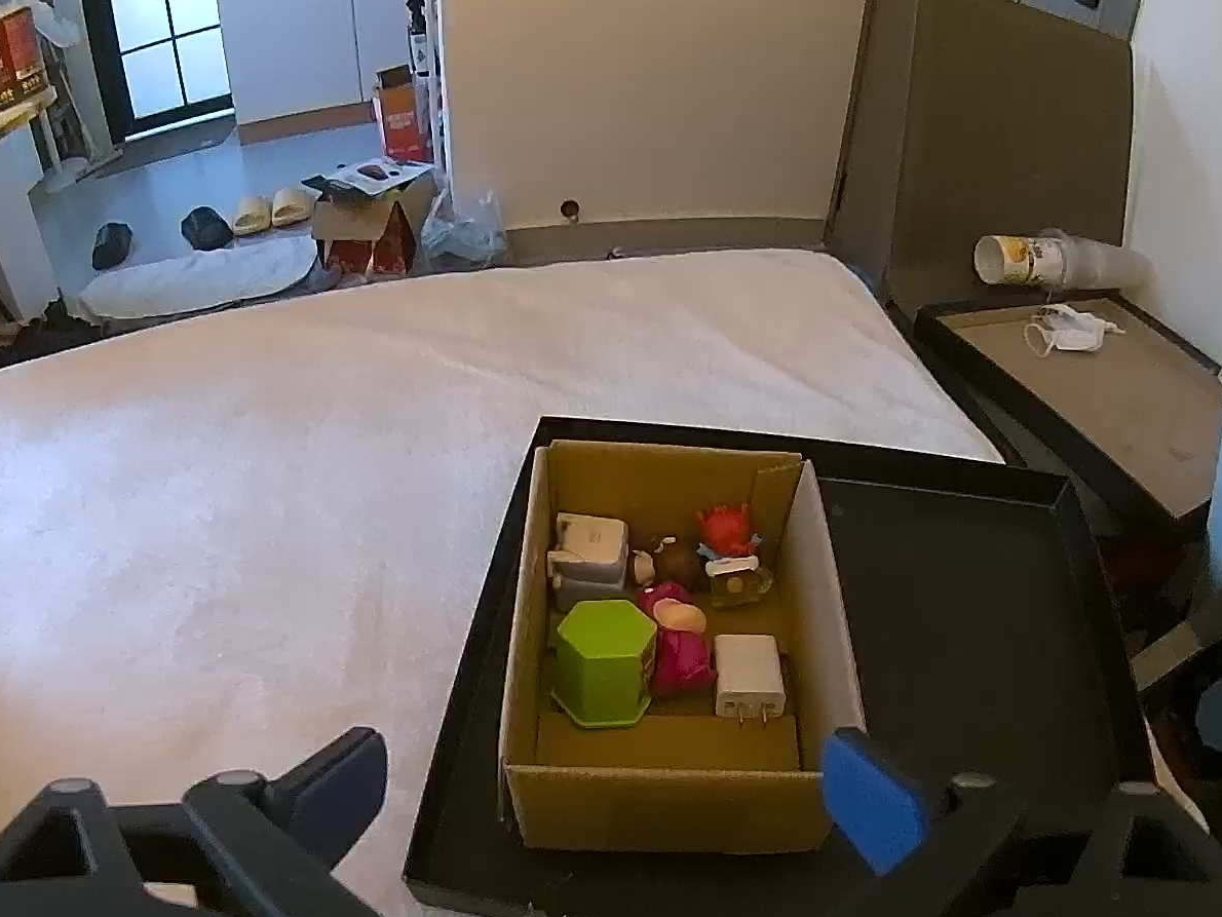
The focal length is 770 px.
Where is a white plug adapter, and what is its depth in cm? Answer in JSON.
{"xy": [750, 676], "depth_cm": 35.8}
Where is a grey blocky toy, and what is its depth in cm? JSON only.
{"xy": [590, 552], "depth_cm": 38.4}
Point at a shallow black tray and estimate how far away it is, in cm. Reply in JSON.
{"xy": [968, 650], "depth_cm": 40.7}
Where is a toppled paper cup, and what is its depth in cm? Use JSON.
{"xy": [1020, 262], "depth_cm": 69.2}
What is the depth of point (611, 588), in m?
0.39
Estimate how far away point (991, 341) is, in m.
0.66
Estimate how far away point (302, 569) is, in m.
0.44
